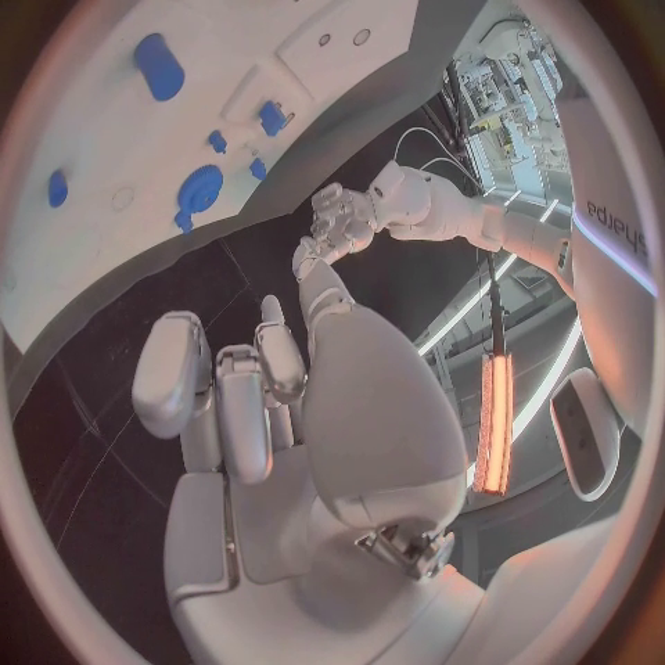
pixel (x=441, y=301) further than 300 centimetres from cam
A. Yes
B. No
B.
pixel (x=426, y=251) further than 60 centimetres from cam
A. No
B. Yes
B.
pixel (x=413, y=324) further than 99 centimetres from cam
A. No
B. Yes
B.
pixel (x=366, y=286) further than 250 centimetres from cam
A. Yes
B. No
B.
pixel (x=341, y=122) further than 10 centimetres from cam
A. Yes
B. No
A.
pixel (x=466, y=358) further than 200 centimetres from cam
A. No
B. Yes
B.
